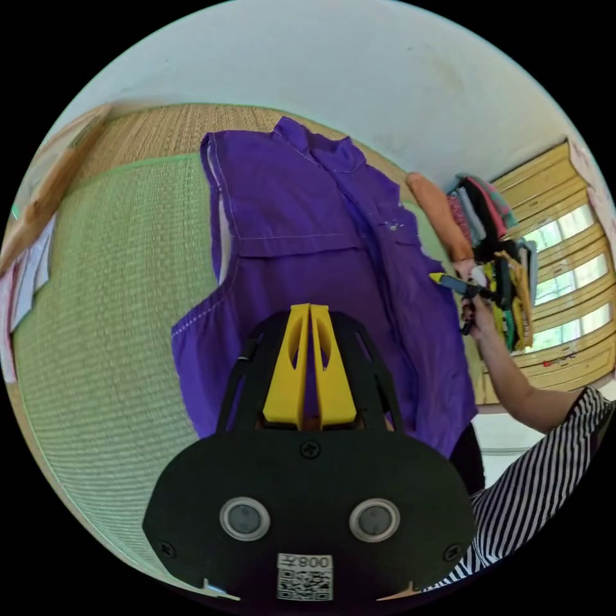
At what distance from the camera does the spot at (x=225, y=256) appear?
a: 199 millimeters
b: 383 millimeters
a
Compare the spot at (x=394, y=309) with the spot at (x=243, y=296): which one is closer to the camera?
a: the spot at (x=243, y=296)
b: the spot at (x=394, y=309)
a
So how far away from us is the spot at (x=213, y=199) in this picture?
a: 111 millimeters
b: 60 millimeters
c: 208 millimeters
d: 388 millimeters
c
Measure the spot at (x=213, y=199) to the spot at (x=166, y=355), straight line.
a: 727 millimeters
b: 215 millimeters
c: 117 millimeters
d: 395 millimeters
b
